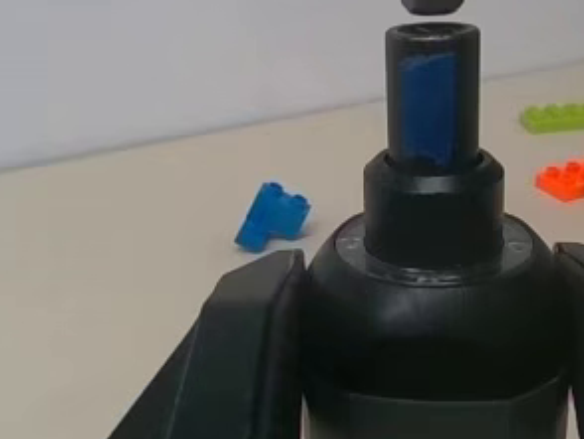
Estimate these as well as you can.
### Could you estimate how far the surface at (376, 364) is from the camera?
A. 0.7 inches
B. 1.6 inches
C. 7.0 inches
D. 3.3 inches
D

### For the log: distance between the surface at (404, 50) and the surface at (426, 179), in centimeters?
1.4 centimeters

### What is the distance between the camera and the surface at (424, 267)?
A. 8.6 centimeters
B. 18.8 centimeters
A

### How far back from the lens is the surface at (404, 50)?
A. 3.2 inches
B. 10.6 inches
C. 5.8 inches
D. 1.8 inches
A

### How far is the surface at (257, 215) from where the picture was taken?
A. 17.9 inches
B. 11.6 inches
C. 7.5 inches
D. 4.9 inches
A

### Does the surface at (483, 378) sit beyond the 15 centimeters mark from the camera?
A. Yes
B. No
B

